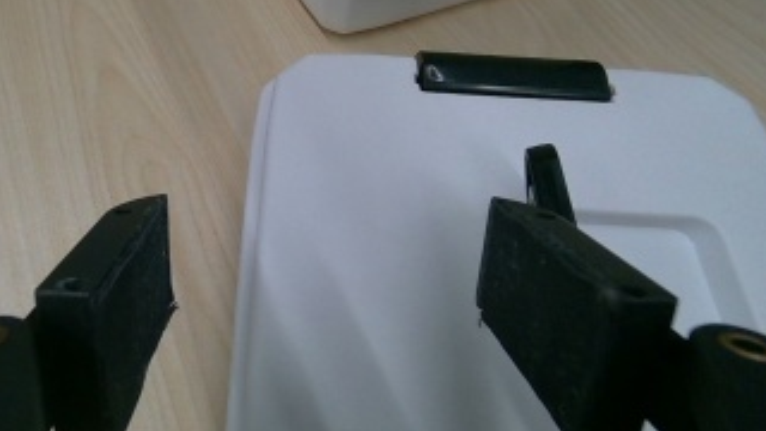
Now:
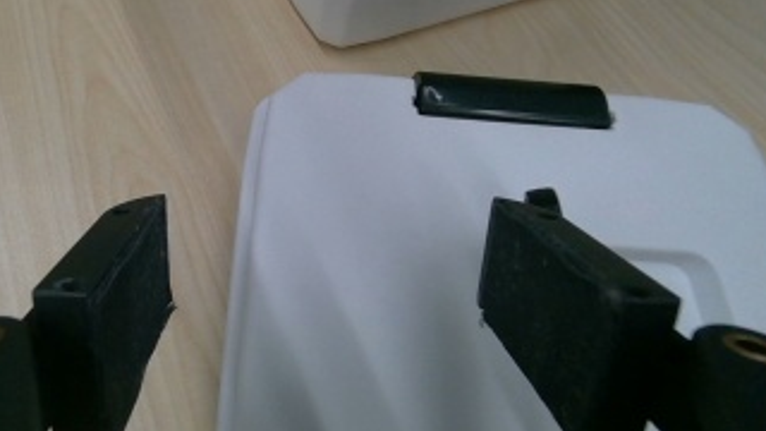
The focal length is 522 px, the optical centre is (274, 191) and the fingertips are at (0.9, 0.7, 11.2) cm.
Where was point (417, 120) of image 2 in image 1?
[419, 98]
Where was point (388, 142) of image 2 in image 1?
[391, 121]
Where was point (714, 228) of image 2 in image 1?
[717, 194]
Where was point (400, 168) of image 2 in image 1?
[404, 144]
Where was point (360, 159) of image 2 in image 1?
[364, 135]
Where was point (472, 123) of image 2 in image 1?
[475, 99]
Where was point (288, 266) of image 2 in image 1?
[292, 260]
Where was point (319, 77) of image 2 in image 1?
[322, 58]
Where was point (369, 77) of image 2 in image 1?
[372, 57]
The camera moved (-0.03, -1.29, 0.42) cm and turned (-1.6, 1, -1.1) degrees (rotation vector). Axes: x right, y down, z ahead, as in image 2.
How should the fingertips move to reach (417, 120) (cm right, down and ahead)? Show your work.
In image 1: (419, 98)
Lens distortion: small
Corrected for the turn = (419, 98) rotated by (1.6, -1, 1.1) degrees = (412, 86)
Disparity in y = 86 - 120 = -34 px
Pixels from centre = 86 - 191 = -105 px
Depth = (focal length · move down - pixels from centre · move ahead) / disparity = (522 · (-1.29) - (-105) · 0.42) / (-34) = (-673.38 - (-44.1)) / (-34) = -629.28 / (-34) = 18.5 cm
Right of the camera = (x - centre x) · depth / focal length = (417 - 274) · 18.5 / 522 = 5.1 cm
Down from the camera = (y - centre y) · depth / focal length = (120 - 191) · 18.5 / 522 = -2.5 cm
From the fingertips = (right, down, depth) - fingertips = (5.1, -2.5, 18.5) - (0.9, 0.7, 11.2) = (4.2, -3.2, 7.3) cm
Would closing now pinch that exact spot? no
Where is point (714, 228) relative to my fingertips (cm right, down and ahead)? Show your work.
In image 1: (717, 194)
Lens distortion: small
Corrected for the turn = (717, 194) rotated by (1.6, -1, 1.1) degrees = (702, 188)
Disparity in y = 188 - 228 = -40 px
Pixels from centre = 188 - 191 = -3 px
Depth = (focal length · move down - pixels from centre · move ahead) / disparity = (522 · (-1.29) - (-3) · 0.42) / (-40) = (-673.38 - (-1.26)) / (-40) = -672.12 / (-40) = 16.8 cm
Right of the camera = (x - centre x) · depth / focal length = (714 - 274) · 16.8 / 522 = 14.2 cm
Down from the camera = (y - centre y) · depth / focal length = (228 - 191) · 16.8 / 522 = 1.2 cm
From the fingertips = (right, down, depth) - fingertips = (14.2, 1.2, 16.8) - (0.9, 0.7, 11.2) = (13.3, 0.5, 5.6) cm
Would closing now pinch that exact spot? no
